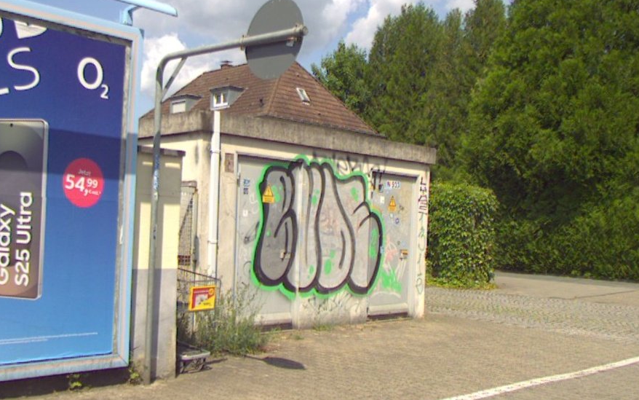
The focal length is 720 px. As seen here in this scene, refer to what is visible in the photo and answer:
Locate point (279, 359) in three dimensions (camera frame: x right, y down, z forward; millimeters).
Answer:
(-443, 1637, 7632)

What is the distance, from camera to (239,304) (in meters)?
8.32

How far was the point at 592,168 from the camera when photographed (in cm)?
2397

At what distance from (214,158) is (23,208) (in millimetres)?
3397

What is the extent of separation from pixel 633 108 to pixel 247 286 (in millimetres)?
19259

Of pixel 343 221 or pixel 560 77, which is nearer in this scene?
pixel 343 221

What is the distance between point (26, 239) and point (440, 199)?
17130 millimetres

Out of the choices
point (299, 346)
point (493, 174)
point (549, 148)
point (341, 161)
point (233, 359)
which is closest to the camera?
point (233, 359)

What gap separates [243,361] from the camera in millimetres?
7479

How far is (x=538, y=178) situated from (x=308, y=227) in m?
17.2

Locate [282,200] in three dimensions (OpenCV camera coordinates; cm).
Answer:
(-52, 2, 956)

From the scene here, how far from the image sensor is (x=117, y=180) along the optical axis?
19.9 feet

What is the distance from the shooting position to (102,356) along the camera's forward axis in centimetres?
591

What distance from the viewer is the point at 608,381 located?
787 cm

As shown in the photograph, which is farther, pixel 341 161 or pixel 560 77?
pixel 560 77

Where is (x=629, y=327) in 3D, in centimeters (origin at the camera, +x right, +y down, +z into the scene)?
(515, 208, 1280)

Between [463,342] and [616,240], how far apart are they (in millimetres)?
16331

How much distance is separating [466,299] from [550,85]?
1187 cm

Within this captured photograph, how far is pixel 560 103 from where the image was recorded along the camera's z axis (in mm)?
24946

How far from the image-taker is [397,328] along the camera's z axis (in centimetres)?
1048

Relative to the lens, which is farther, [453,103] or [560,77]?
[453,103]

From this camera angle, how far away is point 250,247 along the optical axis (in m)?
9.15

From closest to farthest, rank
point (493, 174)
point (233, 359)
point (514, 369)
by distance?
1. point (233, 359)
2. point (514, 369)
3. point (493, 174)
